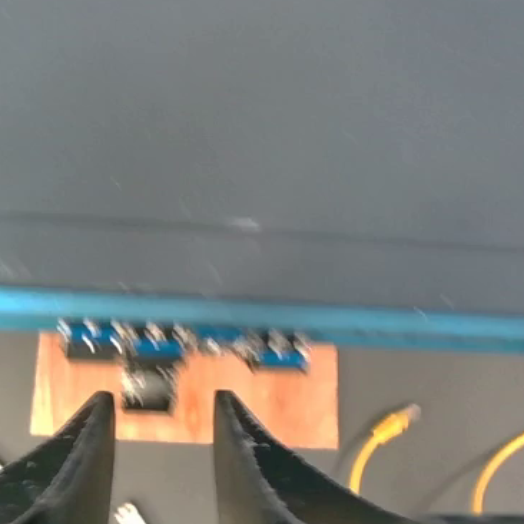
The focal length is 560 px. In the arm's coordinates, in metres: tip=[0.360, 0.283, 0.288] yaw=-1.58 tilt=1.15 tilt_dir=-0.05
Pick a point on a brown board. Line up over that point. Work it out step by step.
Brown board: at (295, 404)
Where the gripper would land: (164, 402)
Error right in the image ≈ 0.120 m
Error up in the image ≈ 0.036 m
Image right, in the arm's axes = (cos(yaw), sin(yaw)) = (cos(-1.58), sin(-1.58)) = (-0.009, -1.000)
Image up, in the arm's axes = (-sin(yaw), cos(yaw)) = (1.000, -0.009)
Move = error right * image right + error up * image up = 0.120 * (-0.009, -1.000) + 0.036 * (1.000, -0.009) = (0.035, -0.120) m
Target = tip + move = (0.360, 0.283) + (0.035, -0.120) = (0.395, 0.163) m
Distance to move = sqrt(0.035^2 + (-0.120)^2) = 0.125 m
Already lined up (within 0.02 m)? 0.125 >= 0.02, so no
